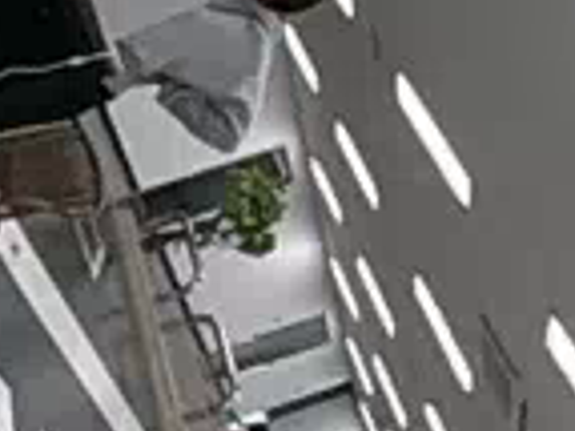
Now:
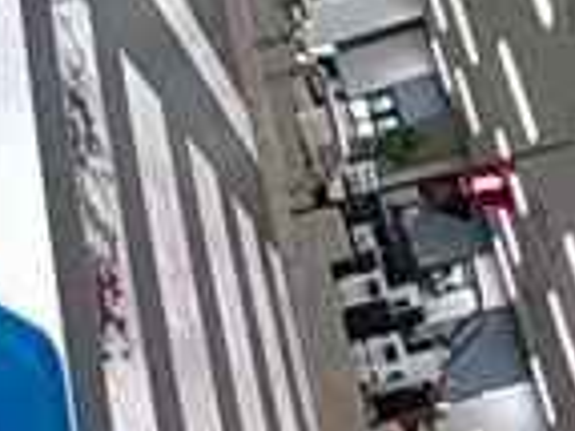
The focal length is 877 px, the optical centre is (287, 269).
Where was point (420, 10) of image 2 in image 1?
[346, 375]
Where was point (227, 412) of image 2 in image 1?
out of view
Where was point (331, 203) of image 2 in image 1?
out of view
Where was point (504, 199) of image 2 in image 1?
out of view
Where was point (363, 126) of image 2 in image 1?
out of view
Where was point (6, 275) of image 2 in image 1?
out of view
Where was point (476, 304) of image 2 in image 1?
out of view
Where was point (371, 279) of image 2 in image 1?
out of view
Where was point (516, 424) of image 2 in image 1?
out of view
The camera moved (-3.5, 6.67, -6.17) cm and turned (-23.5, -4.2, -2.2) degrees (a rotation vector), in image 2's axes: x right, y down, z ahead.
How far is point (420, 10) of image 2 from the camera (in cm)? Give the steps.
In image 1: (346, 375)
Lens distortion: small
Corrected for the turn = (346, 375) rotated by (23.5, 4.2, 2.2) degrees = (418, 10)
Parallax in x = 418 - 420 = -2 px, too small to triangulate
Estimated depth ~ 738.8 cm
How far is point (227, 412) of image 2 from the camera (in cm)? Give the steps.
In image 1: out of view, so can't triangulate
Estimated depth ~ 400.4 cm
